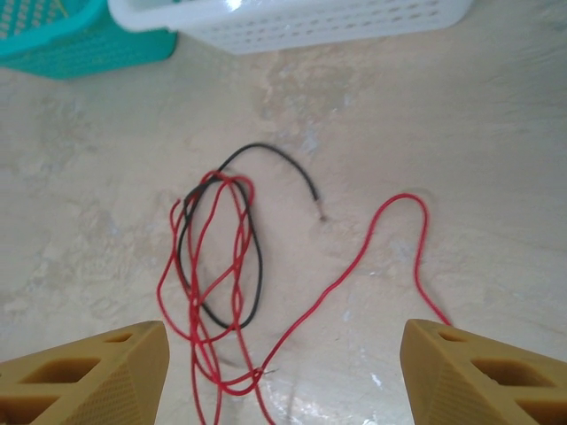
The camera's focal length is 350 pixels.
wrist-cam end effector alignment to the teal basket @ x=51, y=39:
Left 18.6 centimeters, then up 7.0 centimeters
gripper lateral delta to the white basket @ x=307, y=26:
Right 1.5 centimeters
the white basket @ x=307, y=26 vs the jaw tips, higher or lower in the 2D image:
Higher
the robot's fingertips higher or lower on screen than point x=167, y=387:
Higher
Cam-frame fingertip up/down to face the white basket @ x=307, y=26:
Up
